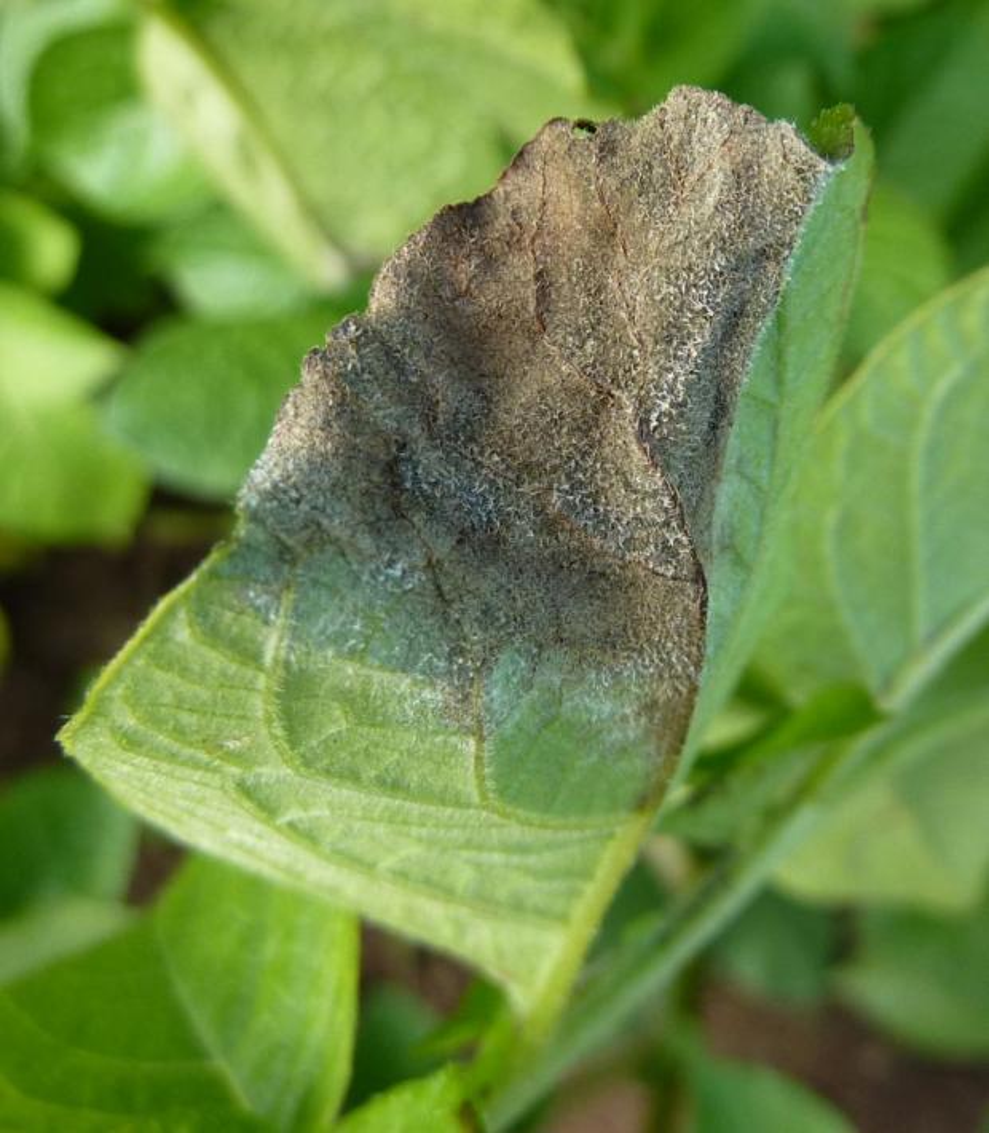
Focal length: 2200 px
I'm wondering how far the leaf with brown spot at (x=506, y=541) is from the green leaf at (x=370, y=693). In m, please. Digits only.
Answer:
0.012
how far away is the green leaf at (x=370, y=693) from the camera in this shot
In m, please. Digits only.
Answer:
0.130
